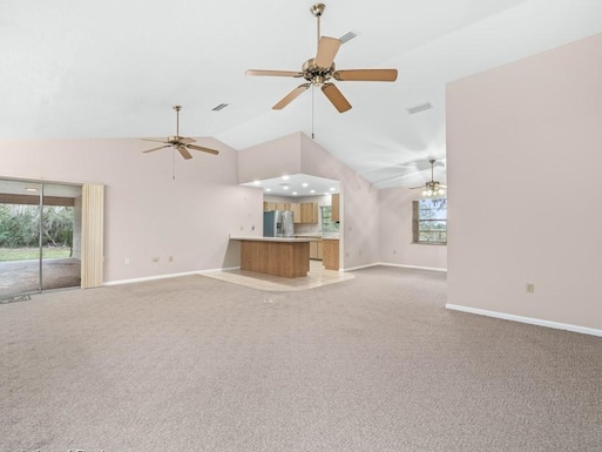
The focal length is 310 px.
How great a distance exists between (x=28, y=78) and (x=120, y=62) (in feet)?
3.14

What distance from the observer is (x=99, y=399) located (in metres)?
2.17

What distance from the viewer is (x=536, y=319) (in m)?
3.99

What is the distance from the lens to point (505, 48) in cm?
384

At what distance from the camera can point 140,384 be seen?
239cm

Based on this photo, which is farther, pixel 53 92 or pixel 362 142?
pixel 362 142

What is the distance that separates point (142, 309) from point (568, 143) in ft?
19.5

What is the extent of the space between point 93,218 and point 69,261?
3.31 meters

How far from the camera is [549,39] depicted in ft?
12.0

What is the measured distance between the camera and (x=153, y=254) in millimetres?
6905

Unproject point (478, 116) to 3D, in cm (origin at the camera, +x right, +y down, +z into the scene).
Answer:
(245, -153, 439)

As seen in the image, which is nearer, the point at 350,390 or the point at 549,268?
the point at 350,390

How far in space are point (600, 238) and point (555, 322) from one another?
3.55 ft

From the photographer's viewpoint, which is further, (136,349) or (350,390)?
(136,349)

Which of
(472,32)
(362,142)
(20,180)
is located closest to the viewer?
(472,32)

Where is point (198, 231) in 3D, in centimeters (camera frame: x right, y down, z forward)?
(-259, 14, 774)

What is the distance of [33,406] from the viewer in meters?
2.07

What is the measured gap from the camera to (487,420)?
2.02 meters

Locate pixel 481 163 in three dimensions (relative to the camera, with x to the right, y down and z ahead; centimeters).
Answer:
(249, -87, 440)

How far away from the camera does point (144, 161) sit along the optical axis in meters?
6.73

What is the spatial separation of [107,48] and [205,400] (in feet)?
10.9

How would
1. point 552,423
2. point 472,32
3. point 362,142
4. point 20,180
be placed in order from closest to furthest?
1. point 552,423
2. point 472,32
3. point 20,180
4. point 362,142

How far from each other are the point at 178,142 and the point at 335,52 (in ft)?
11.2
